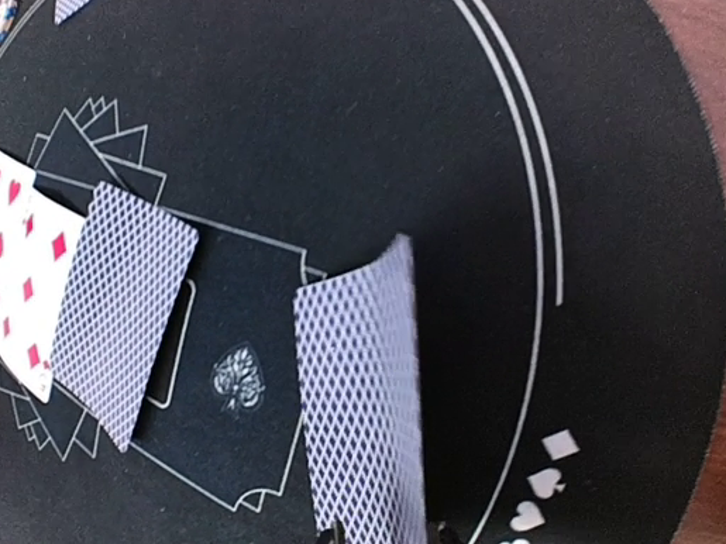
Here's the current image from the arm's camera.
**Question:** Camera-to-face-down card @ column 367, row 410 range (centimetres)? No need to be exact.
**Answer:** 12 centimetres

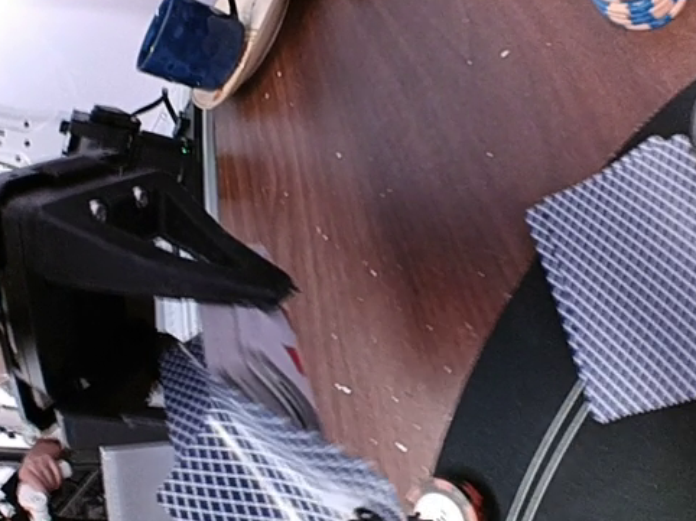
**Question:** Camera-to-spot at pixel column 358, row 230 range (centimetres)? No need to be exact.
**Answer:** 28 centimetres

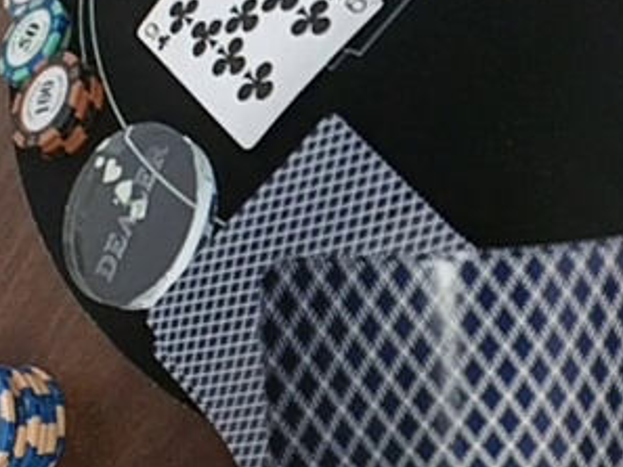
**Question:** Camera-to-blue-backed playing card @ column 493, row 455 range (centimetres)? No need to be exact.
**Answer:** 6 centimetres

